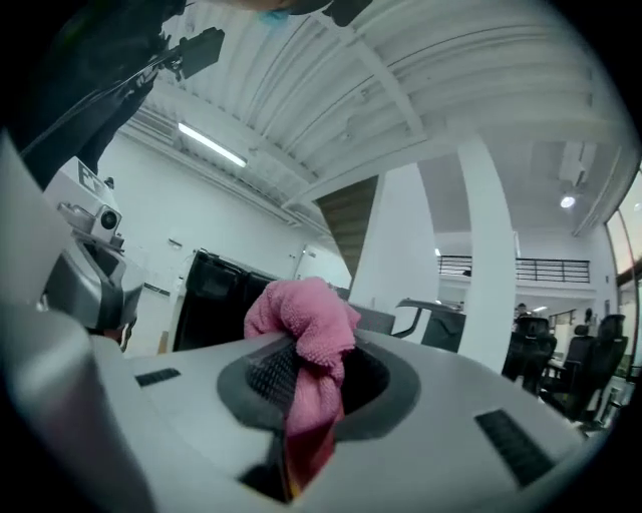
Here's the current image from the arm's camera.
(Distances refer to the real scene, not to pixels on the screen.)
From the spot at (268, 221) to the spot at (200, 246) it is 1.65 meters.
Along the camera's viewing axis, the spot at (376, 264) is 1.38 meters out.
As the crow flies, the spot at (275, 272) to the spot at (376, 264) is 2.89 meters.
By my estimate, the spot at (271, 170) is 2.52 meters from the camera.
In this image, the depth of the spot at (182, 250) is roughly 2.44 meters.
